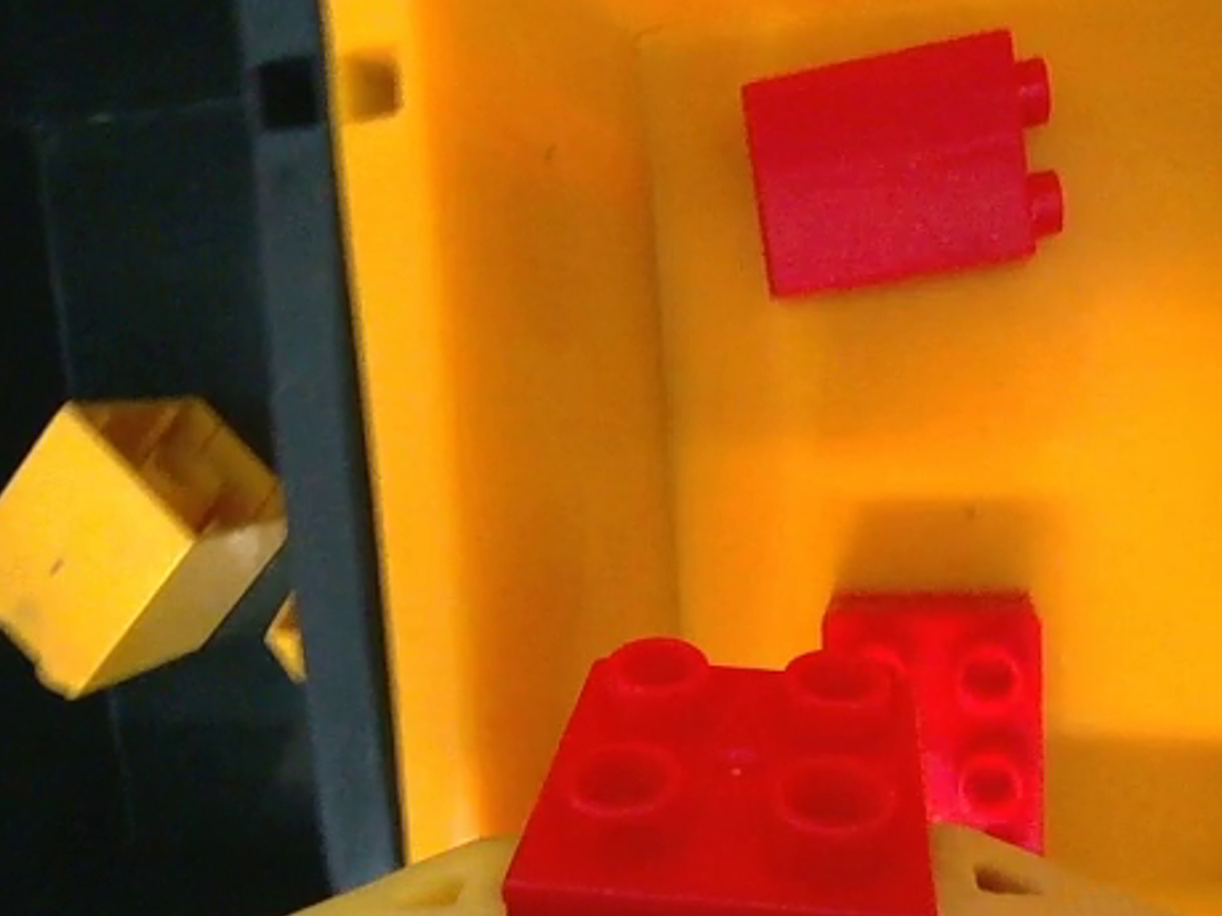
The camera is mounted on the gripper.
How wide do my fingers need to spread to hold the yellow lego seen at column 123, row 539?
0.051 m
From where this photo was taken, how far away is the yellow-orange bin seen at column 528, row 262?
0.125 m
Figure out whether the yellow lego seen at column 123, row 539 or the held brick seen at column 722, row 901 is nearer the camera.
the held brick
